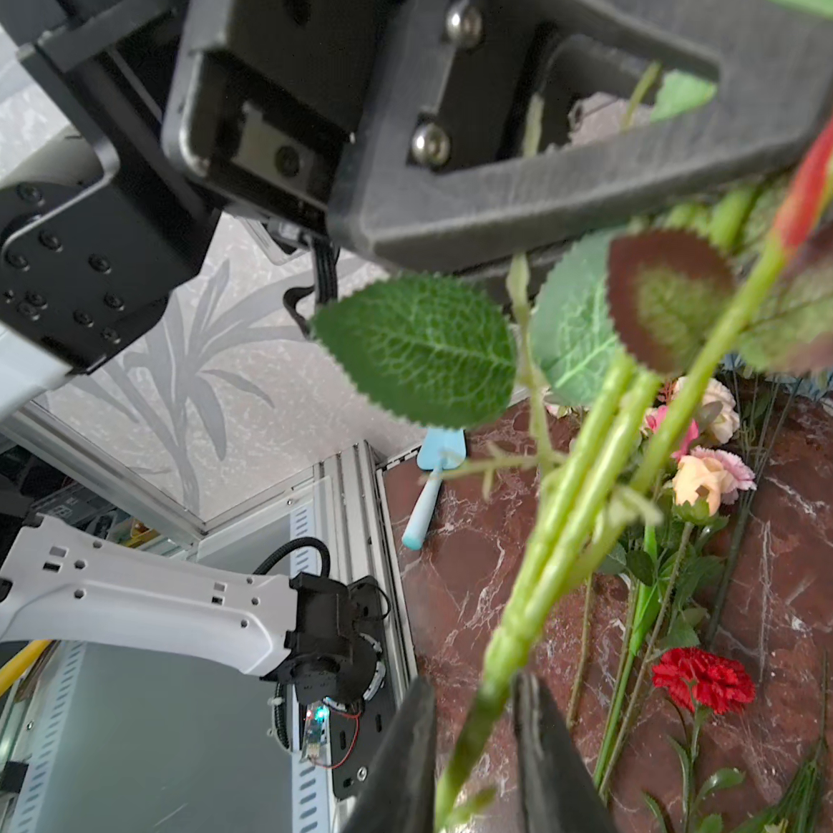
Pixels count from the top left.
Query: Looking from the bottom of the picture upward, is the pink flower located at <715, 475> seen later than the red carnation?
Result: Yes.
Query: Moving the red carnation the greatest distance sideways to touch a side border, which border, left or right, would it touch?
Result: Left.
